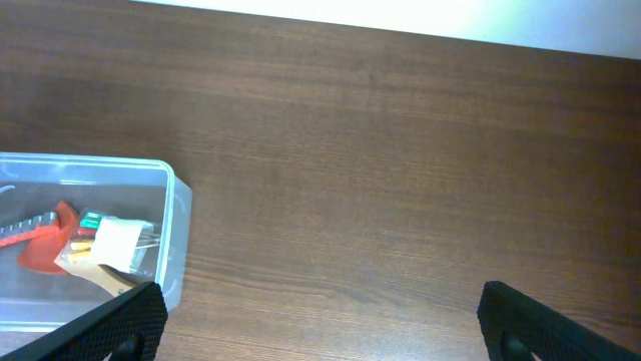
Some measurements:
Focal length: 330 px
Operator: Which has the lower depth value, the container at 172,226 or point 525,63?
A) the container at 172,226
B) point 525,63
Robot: A
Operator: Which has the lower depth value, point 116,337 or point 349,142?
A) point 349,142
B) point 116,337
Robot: B
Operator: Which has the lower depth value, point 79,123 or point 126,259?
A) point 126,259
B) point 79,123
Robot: A
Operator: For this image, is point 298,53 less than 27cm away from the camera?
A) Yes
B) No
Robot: B
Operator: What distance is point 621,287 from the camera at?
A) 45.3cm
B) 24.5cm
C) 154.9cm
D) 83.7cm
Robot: A
